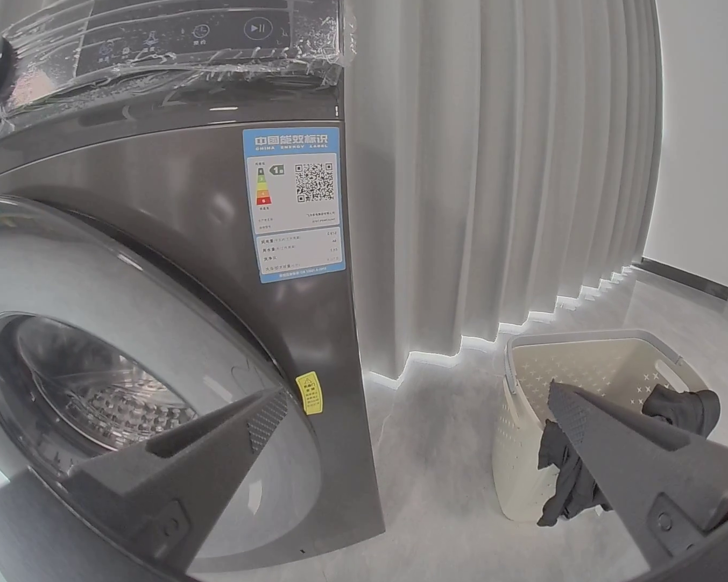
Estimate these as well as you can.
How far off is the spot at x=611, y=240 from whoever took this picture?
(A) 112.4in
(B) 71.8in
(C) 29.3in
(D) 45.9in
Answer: D
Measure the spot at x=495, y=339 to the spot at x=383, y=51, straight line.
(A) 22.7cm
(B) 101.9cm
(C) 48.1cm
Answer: B
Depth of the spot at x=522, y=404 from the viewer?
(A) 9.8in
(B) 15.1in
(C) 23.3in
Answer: B
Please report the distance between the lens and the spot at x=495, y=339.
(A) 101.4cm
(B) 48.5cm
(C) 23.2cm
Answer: A
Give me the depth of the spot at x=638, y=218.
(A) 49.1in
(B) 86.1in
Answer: A
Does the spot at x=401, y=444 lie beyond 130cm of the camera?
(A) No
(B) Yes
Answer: A
